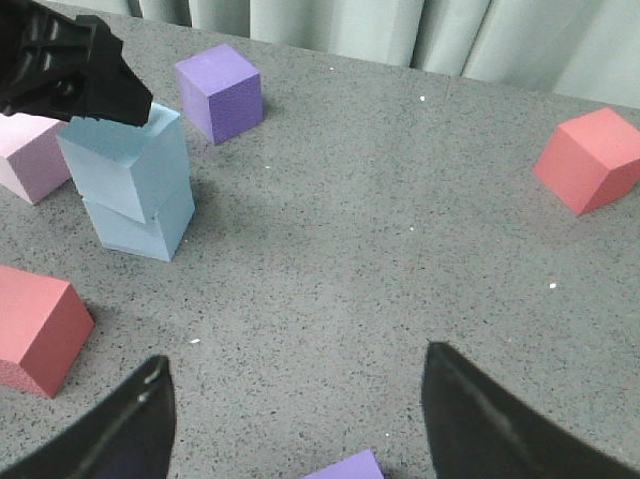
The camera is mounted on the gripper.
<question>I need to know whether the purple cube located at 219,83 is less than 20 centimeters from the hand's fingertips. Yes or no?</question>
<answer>No</answer>
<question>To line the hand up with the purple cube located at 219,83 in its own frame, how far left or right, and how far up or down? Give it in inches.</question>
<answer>It's 2.9 inches to the left and 1.6 inches up in the gripper's frame.</answer>
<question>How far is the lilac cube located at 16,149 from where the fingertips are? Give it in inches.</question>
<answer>15.8 inches away.</answer>
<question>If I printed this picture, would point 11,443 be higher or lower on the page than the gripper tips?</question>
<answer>Point 11,443 is lower in the picture.</answer>
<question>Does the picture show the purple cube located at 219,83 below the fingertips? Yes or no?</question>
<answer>No.</answer>
